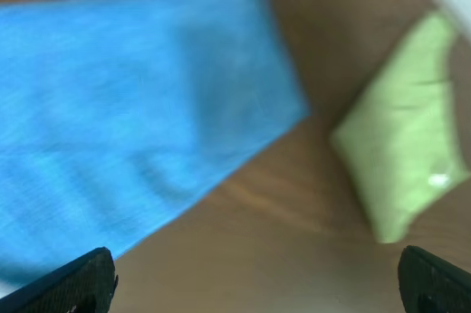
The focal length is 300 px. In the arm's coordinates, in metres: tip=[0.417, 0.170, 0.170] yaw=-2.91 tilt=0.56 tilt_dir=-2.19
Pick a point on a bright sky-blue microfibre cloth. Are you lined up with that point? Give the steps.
Bright sky-blue microfibre cloth: at (130, 93)
Going straight down, the gripper lands at: (164, 188)
Error right in the image ≈ -0.027 m
Error up in the image ≈ 0.078 m
Image right, in the arm's axes = (cos(yaw), sin(yaw)) = (cos(-2.91), sin(-2.91)) = (-0.973, -0.230)
Image up, in the arm's axes = (-sin(yaw), cos(yaw)) = (0.230, -0.973)
Move = error right · image right + error up · image up = -0.027 · (-0.973, -0.230) + 0.078 · (0.230, -0.973) = (0.044, -0.070) m
Target = tip + move = (0.417, 0.170) + (0.044, -0.070) = (0.461, 0.100) m
Length of the move = √(0.044² + (-0.070)²) = 0.083 m
Lined up (within 0.02 m)? 0.083 ≥ 0.02, so no
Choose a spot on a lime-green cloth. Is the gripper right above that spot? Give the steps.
Lime-green cloth: at (394, 136)
Going straight down, the gripper lands at: (164, 188)
Error right in the image ≈ 0.263 m
Error up in the image ≈ 0.049 m
Image right, in the arm's axes = (cos(yaw), sin(yaw)) = (cos(-2.91), sin(-2.91)) = (-0.973, -0.230)
Image up, in the arm's axes = (-sin(yaw), cos(yaw)) = (0.230, -0.973)
Move = error right · image right + error up · image up = 0.263 · (-0.973, -0.230) + 0.049 · (0.230, -0.973) = (-0.245, -0.108) m
Target = tip + move = (0.417, 0.170) + (-0.245, -0.108) = (0.172, 0.062) m
Length of the move = √((-0.245)² + (-0.108)²) = 0.268 m
Lined up (within 0.02 m)? 0.268 ≥ 0.02, so no
